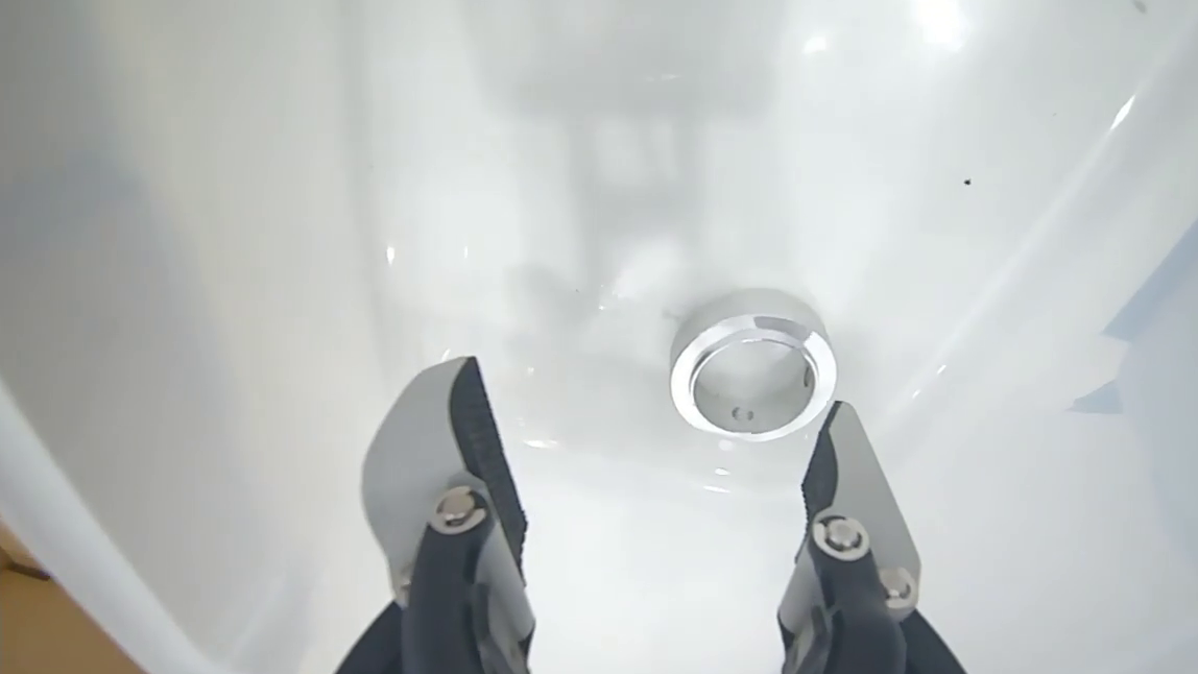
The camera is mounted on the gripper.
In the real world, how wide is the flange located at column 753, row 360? Roughly 4.7 cm.
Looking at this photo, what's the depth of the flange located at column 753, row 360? Maybe 15.5 cm.
